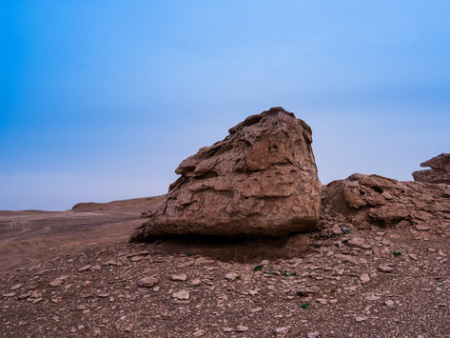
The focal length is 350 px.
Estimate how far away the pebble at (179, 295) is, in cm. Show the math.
Edge pixels: (171, 295), (189, 295)
Real size ~ 28.8 cm
Size in the image = 189 - 171 = 18 px
Depth = focal length * real size / size in the image = 350 * 28.8 / 18 = 560.0 cm
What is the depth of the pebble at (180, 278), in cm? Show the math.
Edge pixels: (170, 279), (187, 276)
Real size ~ 28.8 cm
Size in the image = sqrt((187 - 170)**2 + (279 - 276)**2) = 17 px
Depth = focal length * real size / size in the image = 350 * 28.8 / 17 = 592.9 cm
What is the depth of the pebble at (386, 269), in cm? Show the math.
Edge pixels: (377, 268), (393, 269)
Real size ~ 29.0 cm
Size in the image = sqrt((393 - 377)**2 + (269 - 268)**2) = 16 px
Depth = focal length * real size / size in the image = 350 * 29.0 / 16 = 634.4 cm
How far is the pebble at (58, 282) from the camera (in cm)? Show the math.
Edge pixels: (51, 286), (67, 276)
Real size ~ 34.4 cm
Size in the image = sqrt((67 - 51)**2 + (286 - 276)**2) = 19 px
Depth = focal length * real size / size in the image = 350 * 34.4 / 19 = 633.7 cm
